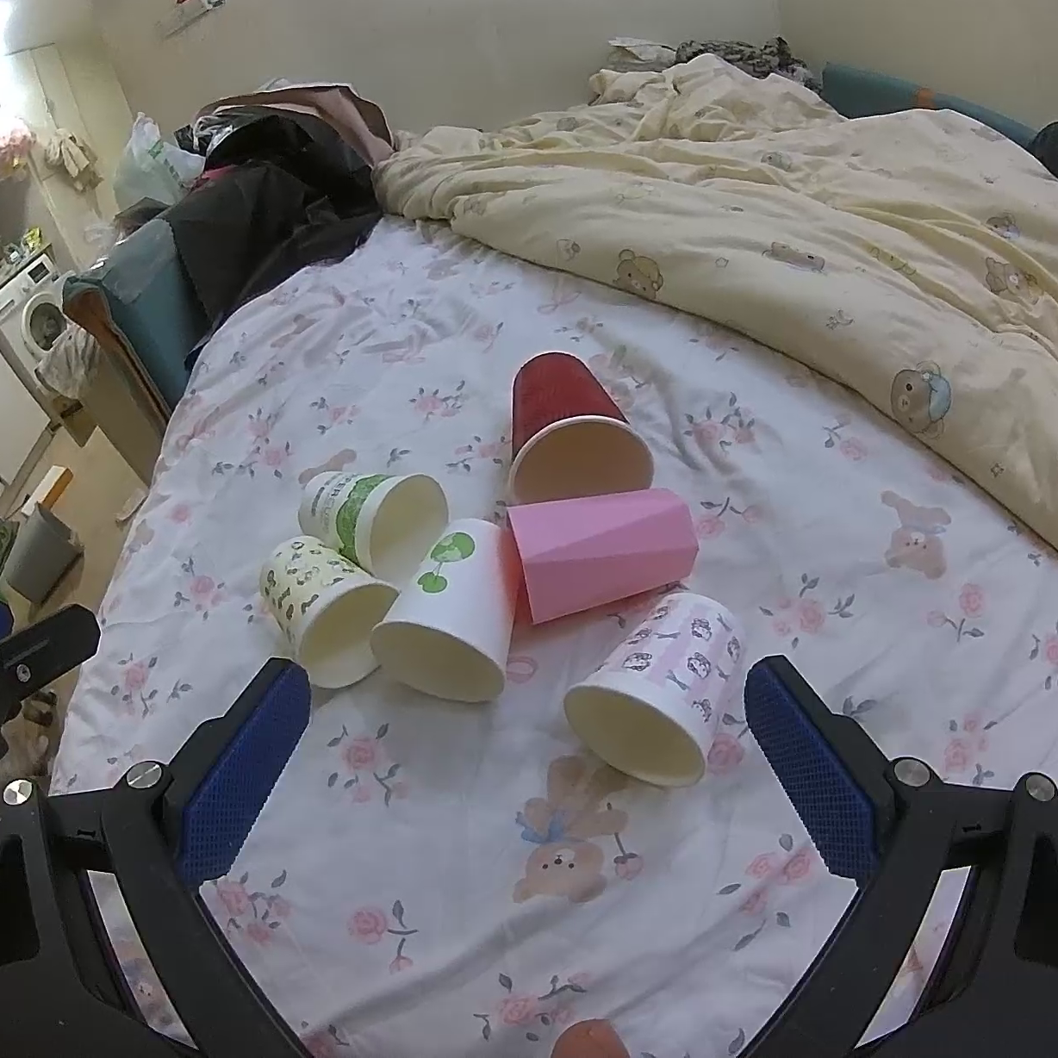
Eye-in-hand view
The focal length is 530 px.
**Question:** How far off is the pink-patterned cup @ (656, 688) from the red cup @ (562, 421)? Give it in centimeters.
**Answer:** Measured in 3D, the distance from the red cup @ (562, 421) to the pink-patterned cup @ (656, 688) is 15.6 centimeters.

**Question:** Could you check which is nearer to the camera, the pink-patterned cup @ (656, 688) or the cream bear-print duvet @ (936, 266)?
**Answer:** Checking the pink-patterned cup @ (656, 688) against the cream bear-print duvet @ (936, 266), the one with less depth is the pink-patterned cup.

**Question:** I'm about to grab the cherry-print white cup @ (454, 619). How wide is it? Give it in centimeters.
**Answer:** The cherry-print white cup @ (454, 619) measures 6.0 centimeters across.

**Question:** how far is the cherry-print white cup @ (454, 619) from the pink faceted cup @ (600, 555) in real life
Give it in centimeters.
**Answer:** The direct distance between the pink faceted cup @ (600, 555) and the cherry-print white cup @ (454, 619) works out to 8.0 centimeters.

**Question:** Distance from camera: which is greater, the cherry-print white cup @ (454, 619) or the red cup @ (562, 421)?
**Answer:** Of the cherry-print white cup @ (454, 619) and the red cup @ (562, 421), the more remote from the camera is the red cup.

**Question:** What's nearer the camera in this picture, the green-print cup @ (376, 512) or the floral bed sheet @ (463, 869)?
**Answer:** Of the green-print cup @ (376, 512) and the floral bed sheet @ (463, 869), the lower depth value goes to the floral bed sheet.

